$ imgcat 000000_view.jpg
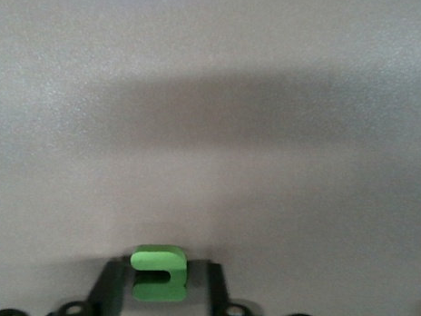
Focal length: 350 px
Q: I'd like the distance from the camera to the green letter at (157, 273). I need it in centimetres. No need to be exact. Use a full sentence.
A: The picture puts the green letter at (157, 273) at a depth of 16cm.
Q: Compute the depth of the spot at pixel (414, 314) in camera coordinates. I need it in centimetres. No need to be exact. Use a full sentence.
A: From where the picture was taken, the spot at pixel (414, 314) is about 17cm away.
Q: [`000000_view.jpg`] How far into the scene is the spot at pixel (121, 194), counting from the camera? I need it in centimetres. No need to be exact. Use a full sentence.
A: The distance between the lens and the spot at pixel (121, 194) is 15cm.
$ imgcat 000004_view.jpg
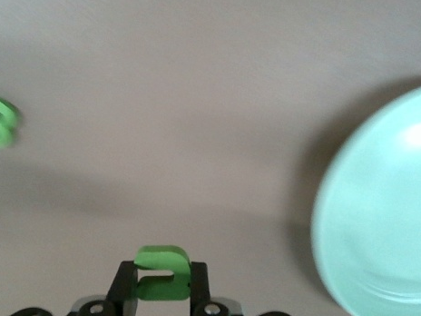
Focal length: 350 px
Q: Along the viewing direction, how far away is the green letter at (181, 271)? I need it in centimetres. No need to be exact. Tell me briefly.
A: The camera depth at the green letter at (181, 271) is 15cm.
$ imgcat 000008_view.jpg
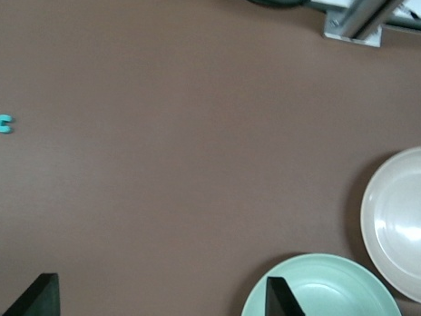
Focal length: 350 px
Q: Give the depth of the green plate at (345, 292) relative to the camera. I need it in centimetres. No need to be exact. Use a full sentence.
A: From the viewpoint of this photo, the green plate at (345, 292) is 43cm away.
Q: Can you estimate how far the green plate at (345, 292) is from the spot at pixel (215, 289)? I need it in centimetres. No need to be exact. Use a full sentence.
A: The distance of the spot at pixel (215, 289) from the green plate at (345, 292) is about 16cm.
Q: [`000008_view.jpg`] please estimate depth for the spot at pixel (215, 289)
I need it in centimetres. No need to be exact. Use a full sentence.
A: The distance from the camera to the spot at pixel (215, 289) is 43cm.
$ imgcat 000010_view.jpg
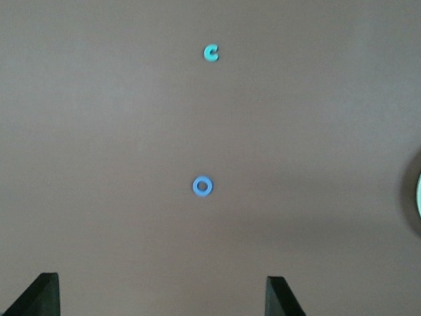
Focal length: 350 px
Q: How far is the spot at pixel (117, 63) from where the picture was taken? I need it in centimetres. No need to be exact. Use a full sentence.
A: From where the picture was taken, the spot at pixel (117, 63) is about 58cm away.
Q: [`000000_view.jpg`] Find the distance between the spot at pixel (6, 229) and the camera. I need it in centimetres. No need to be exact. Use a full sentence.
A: From the lens, the spot at pixel (6, 229) is about 15cm away.
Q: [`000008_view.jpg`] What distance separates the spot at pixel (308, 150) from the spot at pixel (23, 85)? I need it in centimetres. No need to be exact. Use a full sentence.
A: The vector from the spot at pixel (308, 150) to the spot at pixel (23, 85) has a length of 39cm.
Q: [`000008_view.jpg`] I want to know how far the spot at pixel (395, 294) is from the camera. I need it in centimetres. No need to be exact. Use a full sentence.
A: Seen from the camera, the spot at pixel (395, 294) lies at a depth of 45cm.
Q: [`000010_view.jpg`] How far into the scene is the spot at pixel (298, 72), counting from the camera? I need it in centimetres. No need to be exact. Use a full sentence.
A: From the lens, the spot at pixel (298, 72) is about 59cm away.
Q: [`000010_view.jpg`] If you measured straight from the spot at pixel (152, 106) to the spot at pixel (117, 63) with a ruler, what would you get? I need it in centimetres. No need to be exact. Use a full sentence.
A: The spot at pixel (117, 63) lies at a distance from the spot at pixel (152, 106) of about 9cm.
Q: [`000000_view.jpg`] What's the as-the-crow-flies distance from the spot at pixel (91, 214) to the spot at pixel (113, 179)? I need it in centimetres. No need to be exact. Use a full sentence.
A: The distance of the spot at pixel (91, 214) from the spot at pixel (113, 179) is about 2cm.
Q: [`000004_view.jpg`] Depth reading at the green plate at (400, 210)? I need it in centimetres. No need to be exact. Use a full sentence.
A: The range from the camera to the green plate at (400, 210) is 27cm.
